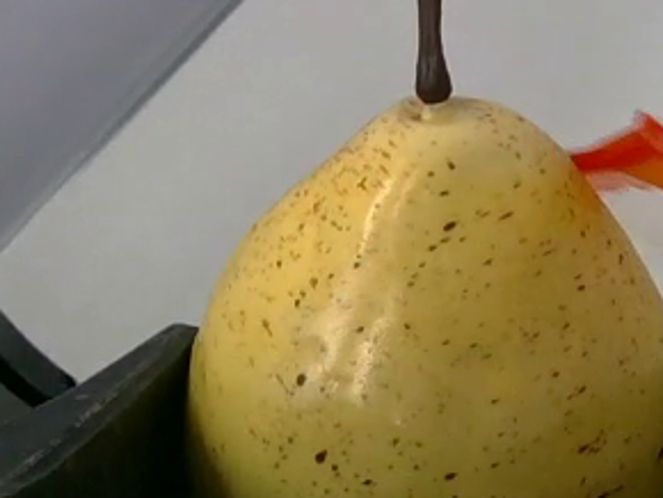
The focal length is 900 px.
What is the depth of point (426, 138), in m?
0.11
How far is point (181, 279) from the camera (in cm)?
51.7
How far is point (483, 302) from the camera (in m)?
0.10
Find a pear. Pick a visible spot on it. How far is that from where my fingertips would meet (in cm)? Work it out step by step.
Where the fingertips would meet: at (441, 346), depth ≈ 14.9 cm
Pear: at (442, 382), depth ≈ 10.2 cm
Ahead = object depth − fingertip depth = 10.2 − 14.9 = -4.7 cm
Right of the fingertips ≈ 0.1 cm
Down from the fingertips ≈ -0.2 cm
Straight-line distance = √(ahead² + right² + down²) = √((-4.7)² + 0.1² + (-0.2)²) = 4.7 cm
